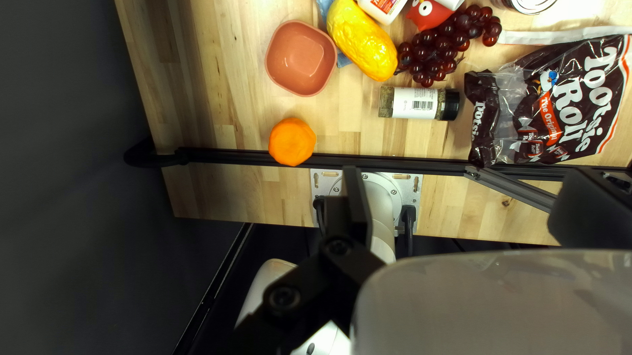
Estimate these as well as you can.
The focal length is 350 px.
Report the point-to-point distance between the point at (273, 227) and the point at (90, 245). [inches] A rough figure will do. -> approximately 25 inches
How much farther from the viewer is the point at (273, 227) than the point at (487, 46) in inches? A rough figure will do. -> approximately 27 inches
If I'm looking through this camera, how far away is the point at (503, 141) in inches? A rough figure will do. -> approximately 19 inches
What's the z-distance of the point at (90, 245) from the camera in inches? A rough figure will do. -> approximately 21 inches
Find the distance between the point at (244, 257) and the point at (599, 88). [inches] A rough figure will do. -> approximately 35 inches
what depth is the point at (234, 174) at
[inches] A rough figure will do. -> approximately 25 inches
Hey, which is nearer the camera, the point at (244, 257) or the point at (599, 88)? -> the point at (599, 88)
